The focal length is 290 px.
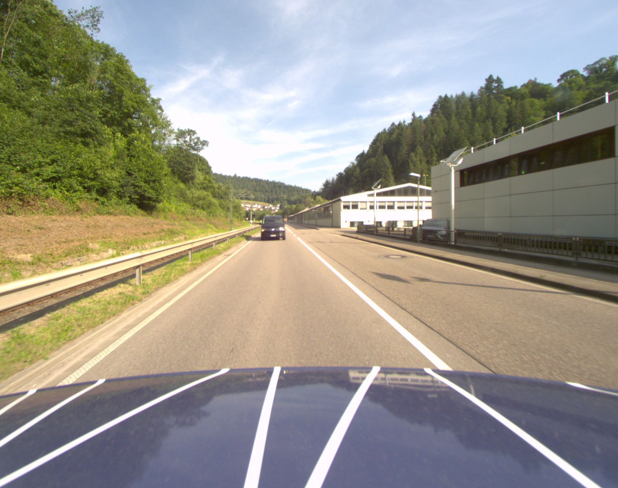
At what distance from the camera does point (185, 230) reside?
33.5 m

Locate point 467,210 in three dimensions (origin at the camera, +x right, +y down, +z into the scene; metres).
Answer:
(13.09, -2.92, 26.07)

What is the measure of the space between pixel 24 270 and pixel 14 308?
10626 millimetres

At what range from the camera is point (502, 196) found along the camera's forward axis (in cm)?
2182

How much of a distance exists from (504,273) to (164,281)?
29.7 ft

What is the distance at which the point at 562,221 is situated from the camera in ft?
57.7

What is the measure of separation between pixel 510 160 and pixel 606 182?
6698 mm

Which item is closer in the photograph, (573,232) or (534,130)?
(573,232)

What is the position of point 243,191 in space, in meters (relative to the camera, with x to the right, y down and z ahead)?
(-12.74, -9.91, 54.03)

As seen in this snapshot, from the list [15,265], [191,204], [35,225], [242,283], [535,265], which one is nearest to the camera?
[242,283]

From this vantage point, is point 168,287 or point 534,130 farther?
point 534,130

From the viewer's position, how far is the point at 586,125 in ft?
52.2

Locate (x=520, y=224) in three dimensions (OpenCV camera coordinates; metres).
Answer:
(13.37, -1.32, 20.41)

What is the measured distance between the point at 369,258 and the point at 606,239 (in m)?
12.1

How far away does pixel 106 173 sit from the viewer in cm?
2438

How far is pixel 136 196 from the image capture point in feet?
87.4

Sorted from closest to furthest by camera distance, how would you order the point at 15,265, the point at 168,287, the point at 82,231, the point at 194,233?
the point at 168,287
the point at 15,265
the point at 82,231
the point at 194,233

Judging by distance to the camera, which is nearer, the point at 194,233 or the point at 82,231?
the point at 82,231

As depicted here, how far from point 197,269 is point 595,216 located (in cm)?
1887

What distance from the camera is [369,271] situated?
366 inches

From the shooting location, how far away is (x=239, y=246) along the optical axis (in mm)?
18354

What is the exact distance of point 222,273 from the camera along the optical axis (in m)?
9.27

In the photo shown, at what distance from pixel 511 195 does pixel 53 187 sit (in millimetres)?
31347
